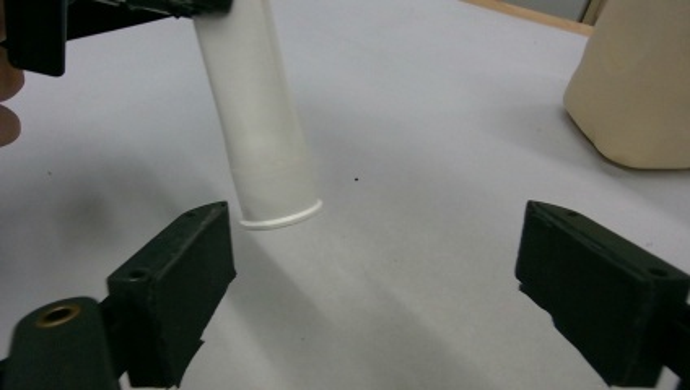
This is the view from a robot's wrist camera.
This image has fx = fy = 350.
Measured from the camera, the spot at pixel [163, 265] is 6 cm away.
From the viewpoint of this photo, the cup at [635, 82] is 18 cm away.
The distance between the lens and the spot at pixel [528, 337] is 14 cm.
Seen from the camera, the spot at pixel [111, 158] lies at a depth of 22 cm.
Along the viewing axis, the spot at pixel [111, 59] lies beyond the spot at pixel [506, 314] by 18 cm.
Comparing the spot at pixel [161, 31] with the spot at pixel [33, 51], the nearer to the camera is the spot at pixel [33, 51].
